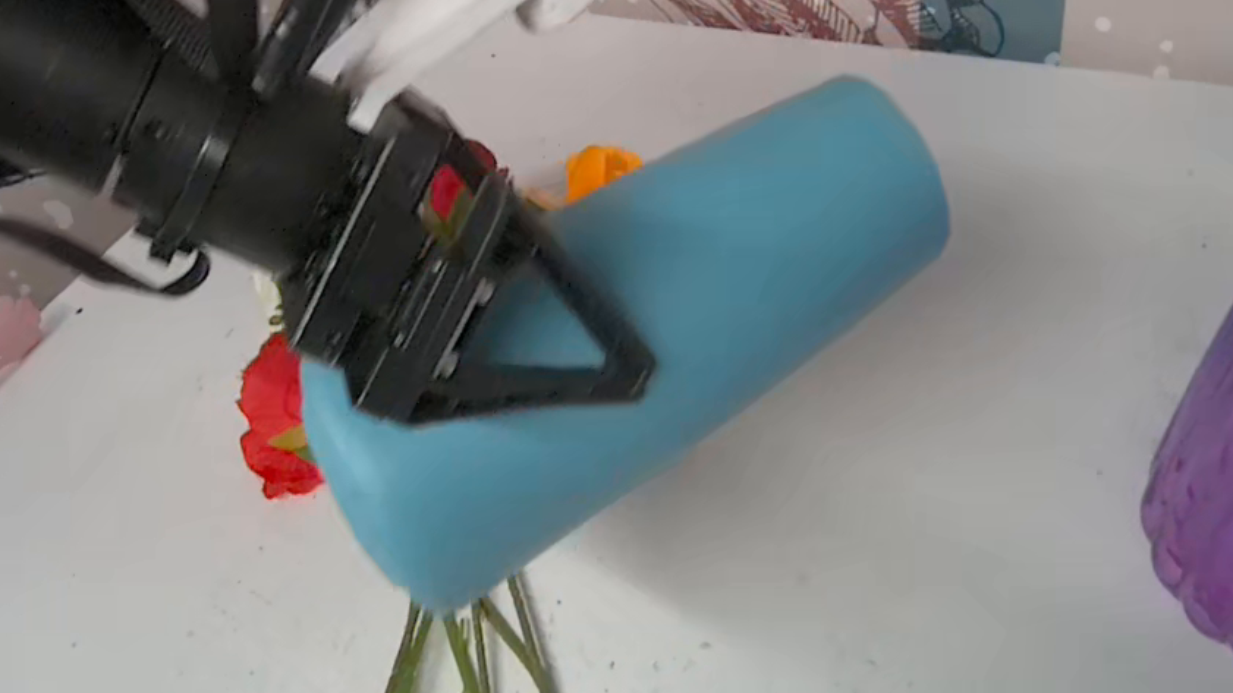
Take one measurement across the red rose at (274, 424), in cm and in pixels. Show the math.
Actual size ≈ 7.7 cm
Edge pixels: (259, 348), (288, 495)
Size in pixels = √((288 - 259)² + (495 - 348)²) = 150 px
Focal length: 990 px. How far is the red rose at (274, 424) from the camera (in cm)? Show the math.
Distance = focal length · actual size / size in pixels = 990 · 7.7 / 150 = 50.8 cm
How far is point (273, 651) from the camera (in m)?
0.483
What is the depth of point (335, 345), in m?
0.265
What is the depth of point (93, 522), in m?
0.580
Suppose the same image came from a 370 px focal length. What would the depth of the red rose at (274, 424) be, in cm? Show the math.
Distance = focal length · actual size / size in pixels = 370 · 7.7 / 150 = 19.0 cm
